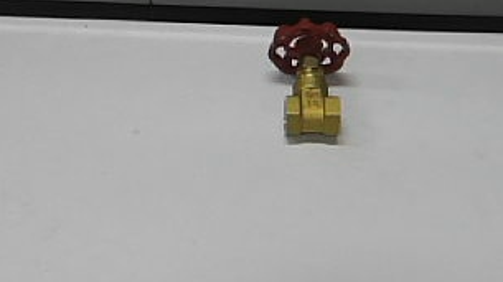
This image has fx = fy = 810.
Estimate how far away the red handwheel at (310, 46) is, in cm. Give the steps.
True span ≈ 5.0 cm
Endpoints: (271, 46), (348, 46)
Apparent span = 348 - 271 = 77 px
Distance from the camera = focal length · true span / apparent span = 810 · 5.0 / 77 = 52.6 cm
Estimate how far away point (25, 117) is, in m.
0.491
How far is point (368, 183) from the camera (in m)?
0.481
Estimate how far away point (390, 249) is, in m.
0.446
